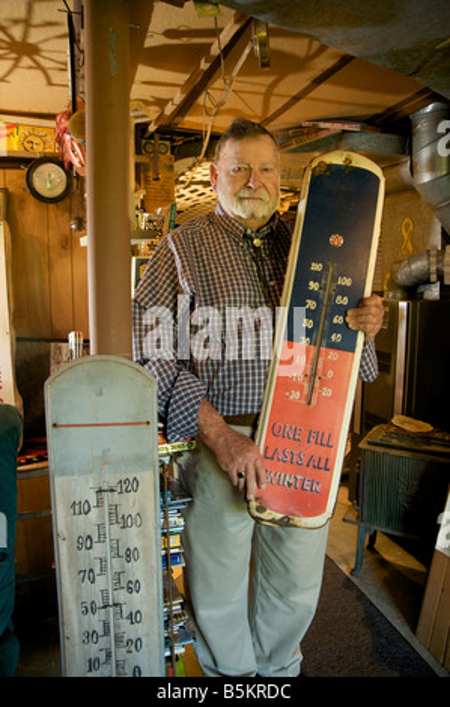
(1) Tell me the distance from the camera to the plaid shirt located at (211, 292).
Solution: 151 cm
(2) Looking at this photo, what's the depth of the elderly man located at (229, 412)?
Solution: 153 cm
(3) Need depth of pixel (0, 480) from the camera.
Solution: 140 cm
